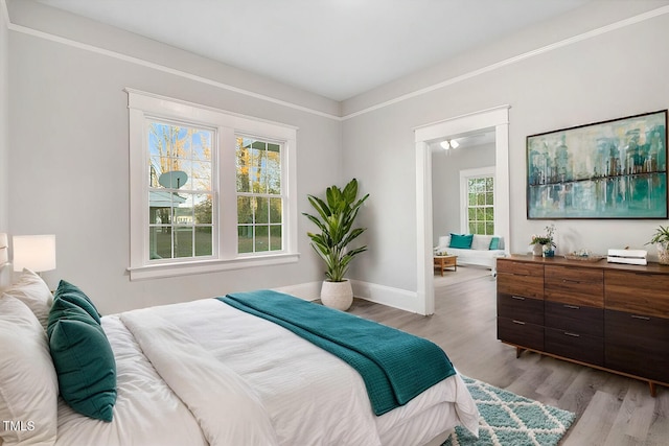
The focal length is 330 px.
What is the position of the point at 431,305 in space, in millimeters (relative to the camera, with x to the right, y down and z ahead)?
(1267, 1082, 4352)

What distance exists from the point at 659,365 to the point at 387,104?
3908 millimetres

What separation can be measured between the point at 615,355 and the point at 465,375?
1084mm

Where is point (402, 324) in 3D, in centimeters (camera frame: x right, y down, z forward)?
(81, 120, 394)

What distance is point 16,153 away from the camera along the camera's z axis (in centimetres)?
283

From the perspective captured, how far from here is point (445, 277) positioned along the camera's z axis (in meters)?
6.97

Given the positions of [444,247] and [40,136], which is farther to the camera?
[444,247]

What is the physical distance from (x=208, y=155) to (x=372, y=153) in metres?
2.30

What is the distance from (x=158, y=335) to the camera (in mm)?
1733

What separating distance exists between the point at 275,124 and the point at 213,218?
1549mm

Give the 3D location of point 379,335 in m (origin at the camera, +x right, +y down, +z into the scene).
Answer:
(0.25, 0.63, 1.85)

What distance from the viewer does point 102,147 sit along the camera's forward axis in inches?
128

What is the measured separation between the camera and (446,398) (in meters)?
1.71

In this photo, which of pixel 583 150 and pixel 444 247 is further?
pixel 444 247

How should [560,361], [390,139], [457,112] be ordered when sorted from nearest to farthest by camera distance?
[560,361] < [457,112] < [390,139]

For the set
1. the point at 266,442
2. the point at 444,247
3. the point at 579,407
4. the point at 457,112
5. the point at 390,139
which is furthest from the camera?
the point at 444,247

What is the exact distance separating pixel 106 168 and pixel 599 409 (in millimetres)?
4493

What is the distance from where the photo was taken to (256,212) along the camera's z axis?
4559 mm

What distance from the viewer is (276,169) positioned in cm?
478

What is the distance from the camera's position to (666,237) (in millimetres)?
2494

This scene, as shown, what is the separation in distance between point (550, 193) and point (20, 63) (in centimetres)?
490

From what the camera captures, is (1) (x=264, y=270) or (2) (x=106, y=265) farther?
(1) (x=264, y=270)

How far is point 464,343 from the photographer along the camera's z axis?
11.1ft
